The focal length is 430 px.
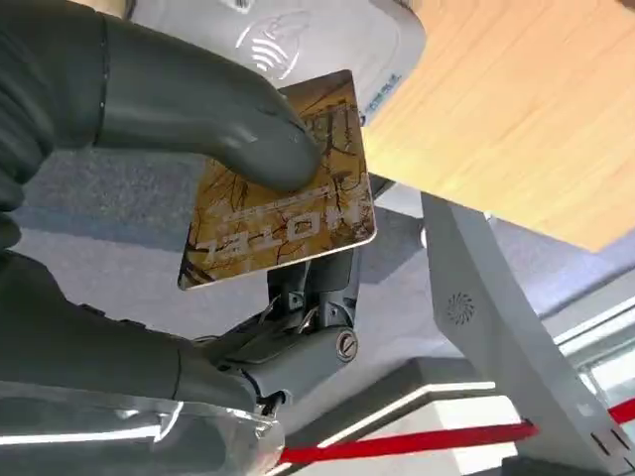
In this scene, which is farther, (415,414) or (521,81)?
(415,414)

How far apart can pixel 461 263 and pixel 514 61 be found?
96.2 centimetres

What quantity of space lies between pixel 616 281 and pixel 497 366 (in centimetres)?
191.3

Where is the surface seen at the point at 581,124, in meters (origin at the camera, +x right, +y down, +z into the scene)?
(0.196, -0.084, 0.319)

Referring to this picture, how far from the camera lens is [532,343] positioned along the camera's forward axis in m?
1.033

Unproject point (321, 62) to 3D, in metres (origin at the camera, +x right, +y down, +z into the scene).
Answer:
(0.002, -0.080, 0.197)

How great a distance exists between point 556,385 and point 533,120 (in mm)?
860

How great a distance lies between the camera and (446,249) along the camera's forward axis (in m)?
1.214

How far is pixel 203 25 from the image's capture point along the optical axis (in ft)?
0.560

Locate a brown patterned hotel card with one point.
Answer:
[283,192]

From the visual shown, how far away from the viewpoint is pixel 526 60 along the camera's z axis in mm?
260

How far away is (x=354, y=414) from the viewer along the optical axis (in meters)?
2.691

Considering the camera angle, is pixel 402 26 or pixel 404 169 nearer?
pixel 402 26

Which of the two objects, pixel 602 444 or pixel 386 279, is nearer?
pixel 602 444

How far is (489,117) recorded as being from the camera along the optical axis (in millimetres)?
290

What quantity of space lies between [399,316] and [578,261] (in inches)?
37.29

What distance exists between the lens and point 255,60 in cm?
19.0

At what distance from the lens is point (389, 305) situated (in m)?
2.012
